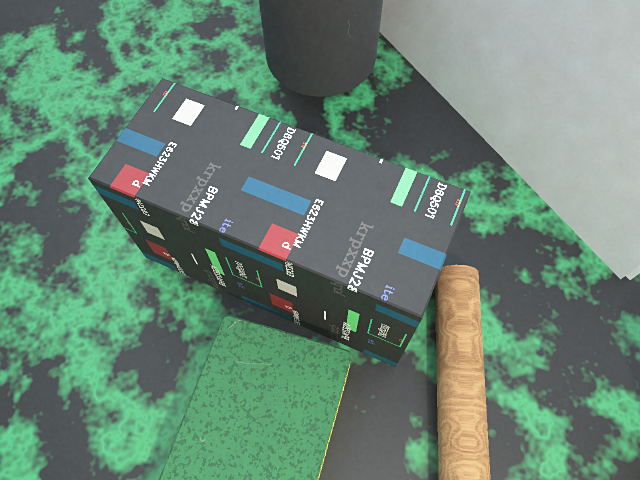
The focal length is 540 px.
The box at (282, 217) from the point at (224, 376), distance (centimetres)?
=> Approx. 8.6 cm.
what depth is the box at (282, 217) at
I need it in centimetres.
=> Approx. 24.0 cm.
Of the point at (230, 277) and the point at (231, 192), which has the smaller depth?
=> The point at (231, 192).
